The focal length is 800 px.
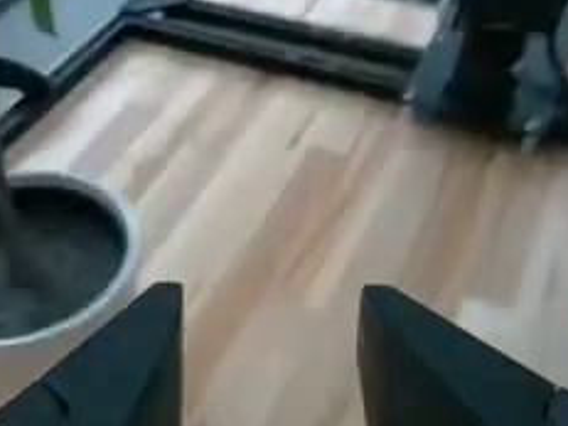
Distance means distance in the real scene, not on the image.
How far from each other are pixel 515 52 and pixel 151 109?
1.078ft

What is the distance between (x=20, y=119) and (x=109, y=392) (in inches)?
27.17

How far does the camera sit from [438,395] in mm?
79

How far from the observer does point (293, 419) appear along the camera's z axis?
0.51 m

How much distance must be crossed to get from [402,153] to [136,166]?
0.760 ft

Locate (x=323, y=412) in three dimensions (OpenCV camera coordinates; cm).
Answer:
(2.4, 12.6, 51.2)

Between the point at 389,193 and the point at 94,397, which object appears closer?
the point at 94,397

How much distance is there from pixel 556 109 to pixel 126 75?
40.4 cm

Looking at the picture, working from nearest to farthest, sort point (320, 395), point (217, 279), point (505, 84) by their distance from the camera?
point (320, 395), point (217, 279), point (505, 84)

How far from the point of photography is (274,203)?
656 millimetres

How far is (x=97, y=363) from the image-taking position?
7.9cm

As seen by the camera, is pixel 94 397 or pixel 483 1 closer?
pixel 94 397

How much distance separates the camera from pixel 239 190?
665mm

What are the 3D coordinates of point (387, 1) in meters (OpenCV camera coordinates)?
(0.112, -0.234, 0.887)

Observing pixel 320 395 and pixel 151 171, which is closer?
pixel 320 395

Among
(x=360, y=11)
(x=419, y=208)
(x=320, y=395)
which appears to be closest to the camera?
(x=320, y=395)

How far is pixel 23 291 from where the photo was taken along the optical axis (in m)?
0.43

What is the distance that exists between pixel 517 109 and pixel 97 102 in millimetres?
386

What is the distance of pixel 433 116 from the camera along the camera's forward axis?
72.7cm

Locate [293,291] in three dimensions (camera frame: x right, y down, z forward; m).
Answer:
(0.006, 0.057, 0.586)

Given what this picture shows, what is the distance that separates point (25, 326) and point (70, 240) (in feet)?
0.22

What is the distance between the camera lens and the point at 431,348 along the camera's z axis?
86 mm

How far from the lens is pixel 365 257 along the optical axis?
61.3cm
